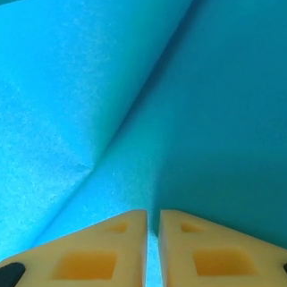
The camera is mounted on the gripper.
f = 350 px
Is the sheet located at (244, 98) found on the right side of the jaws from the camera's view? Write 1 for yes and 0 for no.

1

